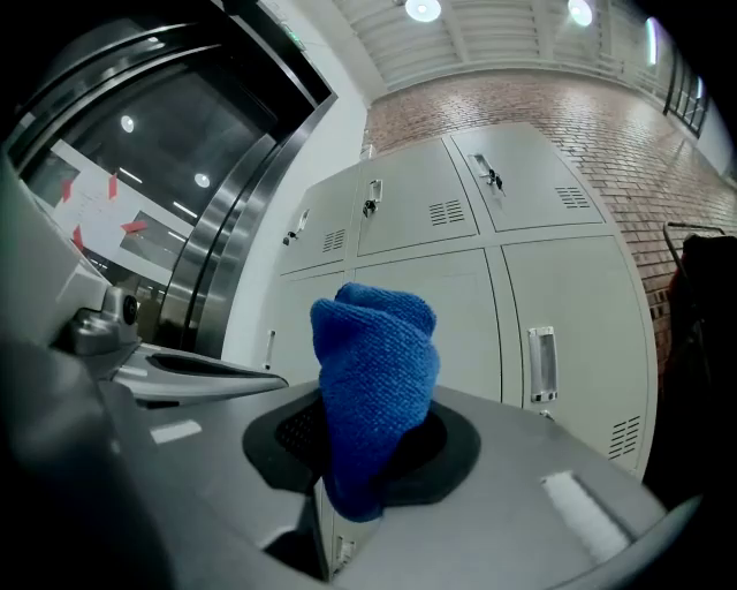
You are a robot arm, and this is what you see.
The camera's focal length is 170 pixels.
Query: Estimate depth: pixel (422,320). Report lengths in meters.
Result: ~0.067 m
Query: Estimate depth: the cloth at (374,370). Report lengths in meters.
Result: ~0.055 m
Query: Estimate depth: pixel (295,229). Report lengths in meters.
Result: ~0.598 m
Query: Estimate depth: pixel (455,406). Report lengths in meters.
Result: ~0.062 m
